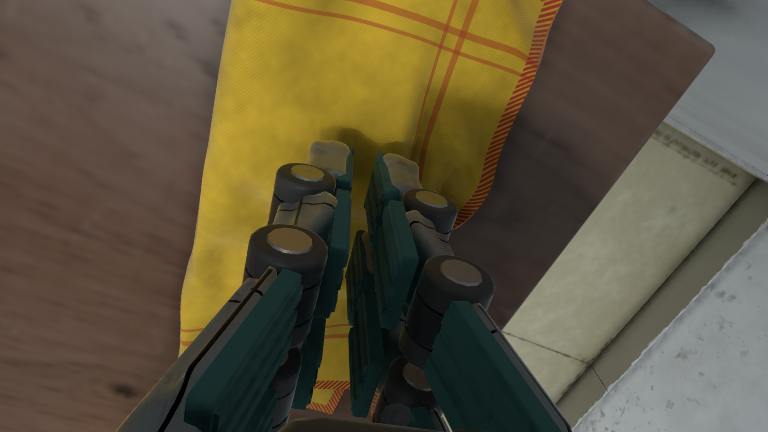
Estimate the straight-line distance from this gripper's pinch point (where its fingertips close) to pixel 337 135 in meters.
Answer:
0.042

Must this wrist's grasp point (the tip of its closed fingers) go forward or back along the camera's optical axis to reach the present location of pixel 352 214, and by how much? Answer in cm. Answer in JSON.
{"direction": "forward", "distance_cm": 3.6}

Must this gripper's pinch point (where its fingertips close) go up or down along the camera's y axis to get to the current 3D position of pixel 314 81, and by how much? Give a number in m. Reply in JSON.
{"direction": "up", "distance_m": 0.051}

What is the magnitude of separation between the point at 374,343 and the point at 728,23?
7.44 inches

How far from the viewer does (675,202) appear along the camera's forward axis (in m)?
1.193

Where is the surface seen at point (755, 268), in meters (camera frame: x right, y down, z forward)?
(0.827, 0.117, 1.116)

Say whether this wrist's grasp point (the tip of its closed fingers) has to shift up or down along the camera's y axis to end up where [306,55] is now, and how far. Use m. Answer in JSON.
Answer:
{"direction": "up", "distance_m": 0.058}

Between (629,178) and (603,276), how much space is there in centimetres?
27.2

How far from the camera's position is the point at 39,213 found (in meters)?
0.179

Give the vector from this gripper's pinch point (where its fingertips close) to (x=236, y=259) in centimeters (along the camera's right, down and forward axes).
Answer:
(-4.6, 0.8, 4.2)

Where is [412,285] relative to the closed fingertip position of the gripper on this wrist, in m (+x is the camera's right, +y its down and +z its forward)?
(0.017, 0.008, -0.033)

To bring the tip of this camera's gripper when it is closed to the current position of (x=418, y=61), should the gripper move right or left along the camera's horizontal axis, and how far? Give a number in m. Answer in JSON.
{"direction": "right", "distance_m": 0.021}

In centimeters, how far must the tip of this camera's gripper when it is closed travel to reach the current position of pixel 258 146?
4.5

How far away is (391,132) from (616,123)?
0.280ft

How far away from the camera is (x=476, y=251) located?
20.6 centimetres

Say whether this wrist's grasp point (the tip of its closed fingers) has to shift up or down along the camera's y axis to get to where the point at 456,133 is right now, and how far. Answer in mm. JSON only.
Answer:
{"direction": "up", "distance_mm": 36}

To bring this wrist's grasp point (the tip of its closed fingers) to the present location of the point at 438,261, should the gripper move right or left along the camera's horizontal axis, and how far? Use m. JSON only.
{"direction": "right", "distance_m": 0.021}

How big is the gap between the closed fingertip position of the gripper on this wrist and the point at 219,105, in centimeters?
6.0

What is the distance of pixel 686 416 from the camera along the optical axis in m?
1.131

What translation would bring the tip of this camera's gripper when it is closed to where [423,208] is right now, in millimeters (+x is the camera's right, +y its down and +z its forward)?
(20, -10, -25)
